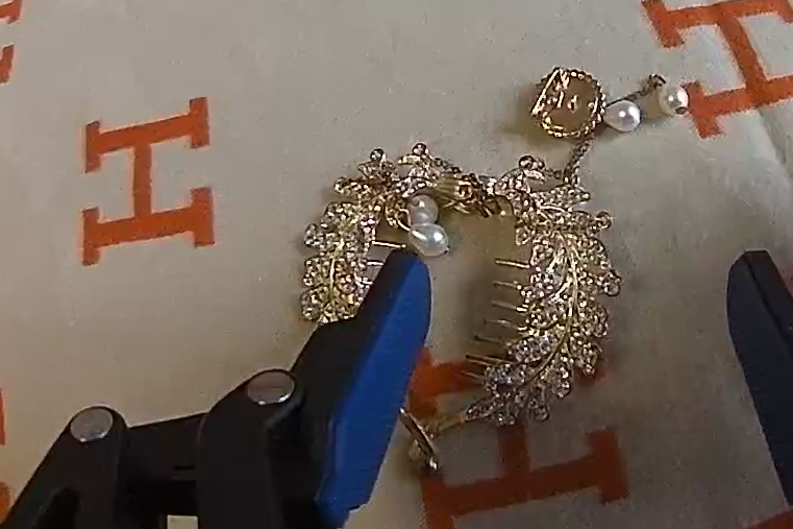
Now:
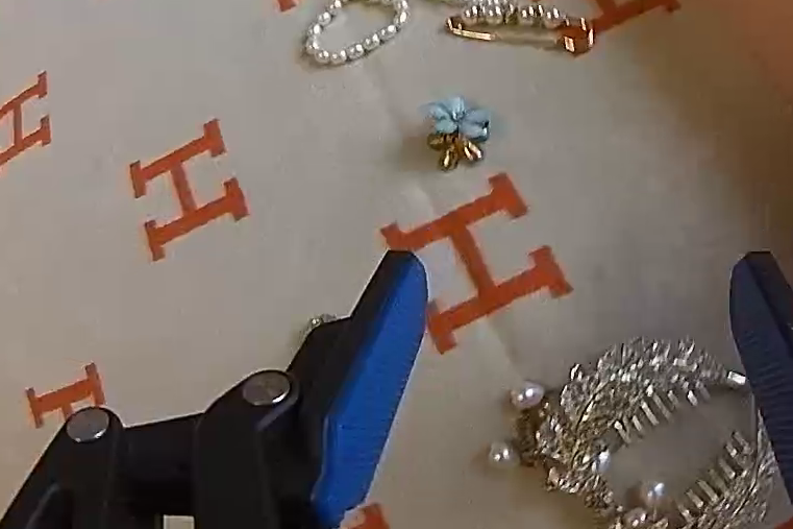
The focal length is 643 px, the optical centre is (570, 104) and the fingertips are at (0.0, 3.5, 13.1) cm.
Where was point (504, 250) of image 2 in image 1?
[776, 50]
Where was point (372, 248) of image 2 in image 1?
[632, 17]
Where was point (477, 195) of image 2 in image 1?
out of view
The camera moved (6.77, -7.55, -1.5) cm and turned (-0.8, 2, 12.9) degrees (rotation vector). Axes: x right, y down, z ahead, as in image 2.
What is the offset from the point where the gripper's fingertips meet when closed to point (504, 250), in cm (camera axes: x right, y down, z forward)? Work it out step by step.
Same point in image 1: (776, 50)
Lens distortion: small
With the camera's turn undone = (776, 50) rotated by (0.8, -2, -12.9) degrees = (734, 0)
Shift in y = 0 - 250 = -250 px
Pixels from centre = 0 - 104 = -104 px
Depth = (focal length · move down - pixels from centre · move ahead) / shift = (643 · (-7.55) - (-104) · (-1.5)) / (-250) = (-4854.65 - 156) / (-250) = -5010.65 / (-250) = 20.0 cm
Right of the camera ≈ -2.1 cm
Down from the camera ≈ 4.7 cm
Offset = (right, down, depth) - fingertips = (-2.1, 4.7, 20.0) - (0.0, 3.5, 13.1) = (-2.1, 1.2, 6.9) cm
Between the fingers? no
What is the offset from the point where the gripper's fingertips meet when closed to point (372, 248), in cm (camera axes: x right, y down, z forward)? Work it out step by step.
Same point in image 1: (632, 17)
Lens distortion: small
With the camera's turn undone = (632, 17) rotated by (0.8, -2, -12.9) degrees = (588, -1)
Shift in y = -1 - 248 = -249 px
Pixels from centre = -1 - 104 = -105 px
Depth = (focal length · move down - pixels from centre · move ahead) / shift = (643 · (-7.55) - (-105) · (-1.5)) / (-249) = (-4854.65 - 157.5) / (-249) = -5012.15 / (-249) = 20.1 cm
Right of the camera ≈ -6.5 cm
Down from the camera ≈ 4.8 cm
Offset = (right, down, depth) - fingertips = (-6.5, 4.8, 20.1) - (0.0, 3.5, 13.1) = (-6.5, 1.3, 7.0) cm
Between the fingers? no
